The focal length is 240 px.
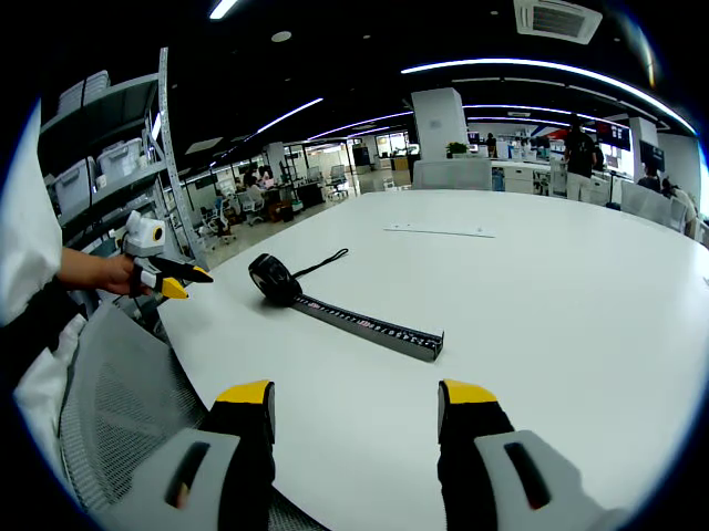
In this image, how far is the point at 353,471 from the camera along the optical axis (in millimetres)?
142

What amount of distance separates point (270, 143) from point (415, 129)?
3.760m

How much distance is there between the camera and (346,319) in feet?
1.030

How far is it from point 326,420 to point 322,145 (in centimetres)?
616.4

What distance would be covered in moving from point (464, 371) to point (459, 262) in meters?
0.248

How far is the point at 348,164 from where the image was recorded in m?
5.421

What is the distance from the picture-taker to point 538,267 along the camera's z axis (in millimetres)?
340

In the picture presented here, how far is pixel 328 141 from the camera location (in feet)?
17.105

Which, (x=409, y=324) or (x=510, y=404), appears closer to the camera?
(x=510, y=404)

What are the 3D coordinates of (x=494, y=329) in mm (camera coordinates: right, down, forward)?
(169, 70, 251)

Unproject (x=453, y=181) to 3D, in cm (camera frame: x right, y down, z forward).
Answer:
(48.4, -46.7, 106.6)

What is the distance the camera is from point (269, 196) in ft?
15.370

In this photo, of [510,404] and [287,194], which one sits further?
[287,194]

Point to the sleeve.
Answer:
[24, 227]

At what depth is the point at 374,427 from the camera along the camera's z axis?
0.587 ft

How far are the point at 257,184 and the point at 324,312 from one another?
5.441 meters

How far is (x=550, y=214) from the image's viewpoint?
0.572 m
